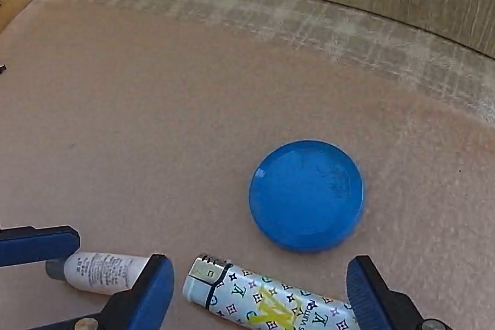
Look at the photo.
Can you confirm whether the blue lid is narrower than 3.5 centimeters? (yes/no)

No.

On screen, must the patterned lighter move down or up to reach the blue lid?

Up.

